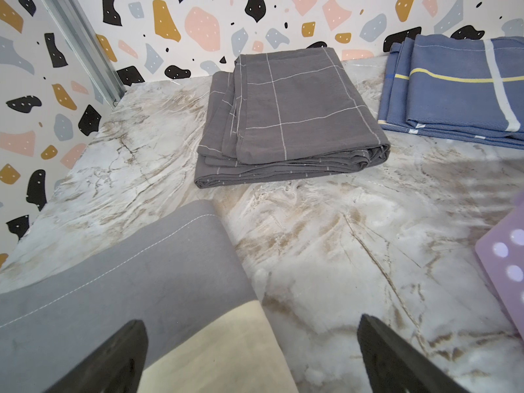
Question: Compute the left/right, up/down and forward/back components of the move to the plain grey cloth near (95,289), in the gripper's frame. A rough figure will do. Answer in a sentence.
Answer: You'd move 5 inches left, 2 inches down and 3 inches forward.

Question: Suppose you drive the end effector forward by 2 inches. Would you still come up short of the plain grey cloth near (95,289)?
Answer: yes

